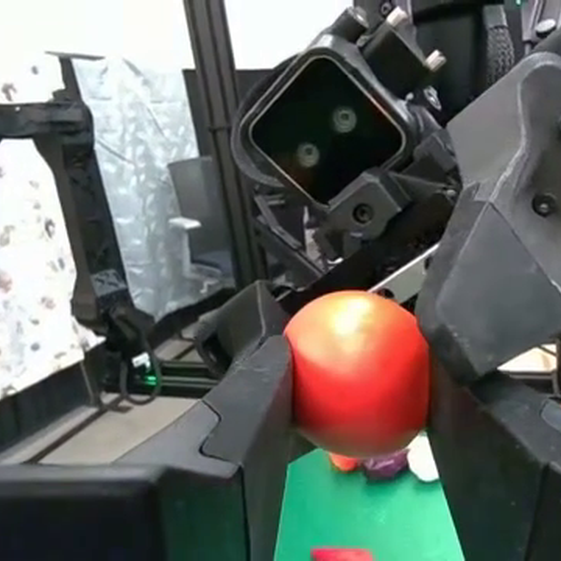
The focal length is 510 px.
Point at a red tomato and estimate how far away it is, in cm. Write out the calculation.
Position in the image: (356, 371)
Edges: (349, 290), (371, 464)
Span in pixels = sqrt((371 - 349)^2 + (464 - 290)^2) = 175 px
True span: about 3.3 cm
Depth = focal length * true span / span in pixels = 510 * 3.3 / 175 = 9.6 cm
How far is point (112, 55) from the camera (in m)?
2.824
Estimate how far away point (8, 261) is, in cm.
219.1
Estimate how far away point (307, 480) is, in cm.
48.7
